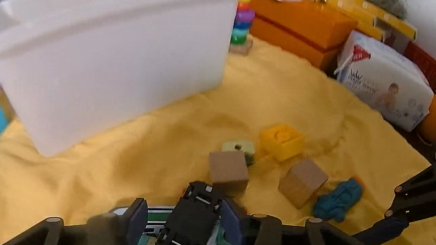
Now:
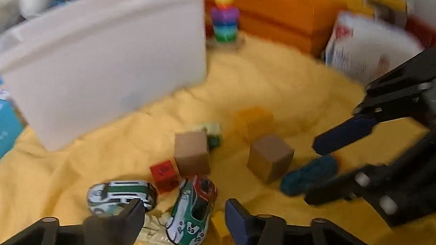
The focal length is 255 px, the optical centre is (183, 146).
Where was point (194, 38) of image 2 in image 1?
[220, 40]
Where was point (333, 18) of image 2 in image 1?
[345, 35]
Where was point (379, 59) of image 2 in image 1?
[389, 85]
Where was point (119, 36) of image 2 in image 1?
[148, 28]
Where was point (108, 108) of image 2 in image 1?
[118, 110]
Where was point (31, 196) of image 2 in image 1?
[28, 216]
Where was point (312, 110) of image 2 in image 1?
[330, 131]
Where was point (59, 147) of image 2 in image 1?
[56, 152]
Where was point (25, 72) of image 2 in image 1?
[27, 59]
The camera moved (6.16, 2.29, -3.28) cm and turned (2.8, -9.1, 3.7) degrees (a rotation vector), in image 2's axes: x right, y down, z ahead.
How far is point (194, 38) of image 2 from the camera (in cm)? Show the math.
Match in image 1: (220, 40)
Lens distortion: too large to triangulate
Depth ≈ 28.8 cm
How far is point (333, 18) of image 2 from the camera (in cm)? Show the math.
Match in image 1: (345, 35)
Lens distortion: too large to triangulate
Depth ≈ 32.9 cm
